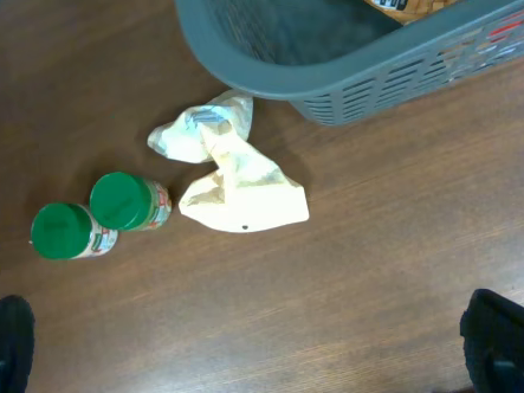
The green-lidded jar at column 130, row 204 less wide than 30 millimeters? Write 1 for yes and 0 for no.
0
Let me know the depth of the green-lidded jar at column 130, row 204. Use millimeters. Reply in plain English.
Approximately 431 millimeters.
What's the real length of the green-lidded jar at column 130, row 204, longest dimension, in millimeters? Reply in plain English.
around 96 millimeters
